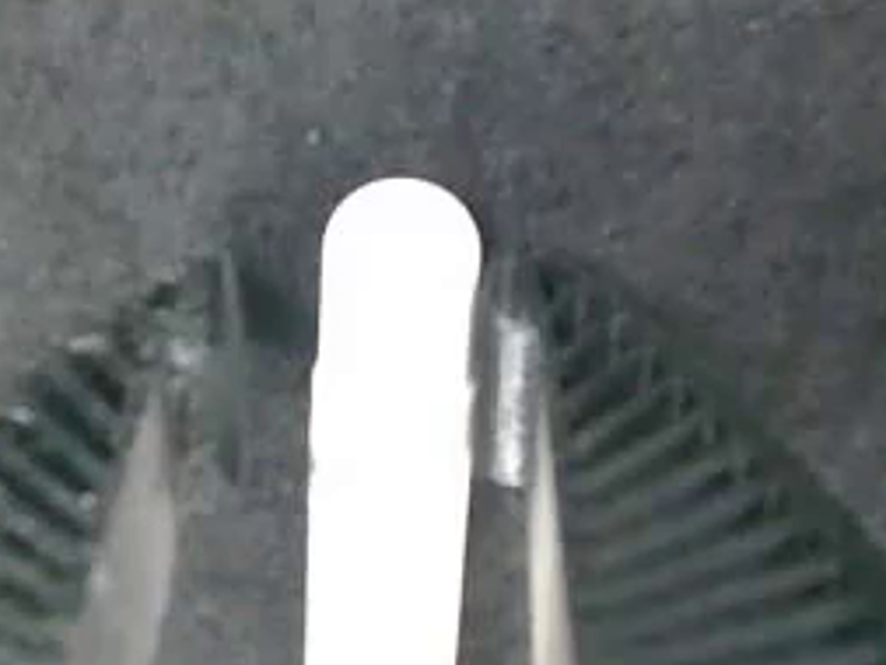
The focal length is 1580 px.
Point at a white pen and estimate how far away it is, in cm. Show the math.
Location: (393, 470)
Opposite edges: (306, 570), (464, 570)
Apparent span = 464 - 306 = 158 px
True span ≈ 1.2 cm
Depth = focal length * true span / apparent span = 1580 * 1.2 / 158 = 12.0 cm
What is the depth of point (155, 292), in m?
0.121
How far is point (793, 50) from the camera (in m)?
0.115
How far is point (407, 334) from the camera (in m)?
0.118
